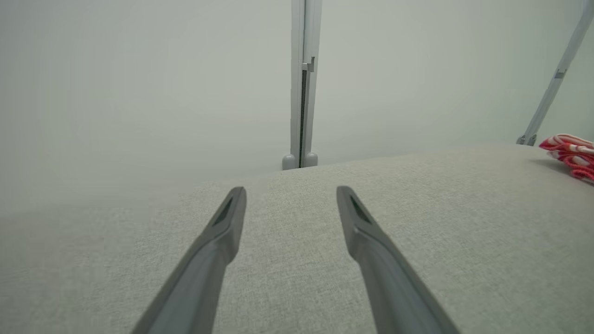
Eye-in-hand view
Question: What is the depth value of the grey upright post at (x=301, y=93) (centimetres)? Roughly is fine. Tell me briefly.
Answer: The camera sees the grey upright post at (x=301, y=93) at a depth of 62 centimetres.

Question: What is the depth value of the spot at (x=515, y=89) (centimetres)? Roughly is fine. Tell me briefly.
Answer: The camera sees the spot at (x=515, y=89) at a depth of 80 centimetres.

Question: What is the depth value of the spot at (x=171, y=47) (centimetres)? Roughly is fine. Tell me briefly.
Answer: The camera sees the spot at (x=171, y=47) at a depth of 47 centimetres.

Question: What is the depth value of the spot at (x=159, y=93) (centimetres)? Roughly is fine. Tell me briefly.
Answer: The camera sees the spot at (x=159, y=93) at a depth of 51 centimetres.

